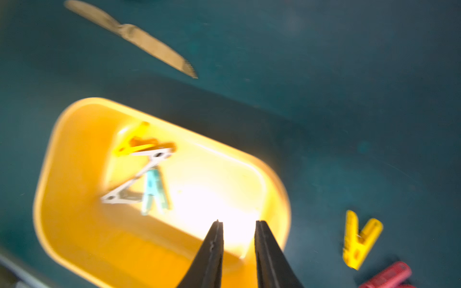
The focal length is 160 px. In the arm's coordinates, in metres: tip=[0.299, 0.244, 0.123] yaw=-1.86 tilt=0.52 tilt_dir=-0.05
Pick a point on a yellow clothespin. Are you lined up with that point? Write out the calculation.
Yellow clothespin: at (359, 243)
Going straight down, the gripper lands at: (246, 190)
Offset right in the image ≈ 0.127 m
Offset up in the image ≈ -0.050 m
Image right, in the arm's axes = (cos(yaw), sin(yaw)) = (cos(-1.86), sin(-1.86)) = (-0.285, -0.958)
Image up, in the arm's axes = (-sin(yaw), cos(yaw)) = (0.958, -0.285)
Move = offset right × image right + offset up × image up = 0.127 × (-0.285, -0.958) + (-0.050) × (0.958, -0.285) = (-0.084, -0.107) m
Goal = tip + move = (0.299, 0.244) + (-0.084, -0.107) = (0.215, 0.137) m
Distance to move = √((-0.084)² + (-0.107)²) = 0.136 m
Lined up (within 0.02 m)? 0.136 ≥ 0.02, so no
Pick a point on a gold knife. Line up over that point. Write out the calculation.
Gold knife: at (130, 32)
Going straight down, the gripper lands at: (246, 190)
Offset right in the image ≈ -0.166 m
Offset up in the image ≈ 0.202 m
Image right, in the arm's axes = (cos(yaw), sin(yaw)) = (cos(-1.86), sin(-1.86)) = (-0.285, -0.958)
Image up, in the arm's axes = (-sin(yaw), cos(yaw)) = (0.958, -0.285)
Move = offset right × image right + offset up × image up = -0.166 × (-0.285, -0.958) + 0.202 × (0.958, -0.285) = (0.241, 0.101) m
Goal = tip + move = (0.299, 0.244) + (0.241, 0.101) = (0.540, 0.345) m
Distance to move = √(0.241² + 0.101²) = 0.261 m
Lined up before the move (within 0.02 m)? 0.261 ≥ 0.02, so no
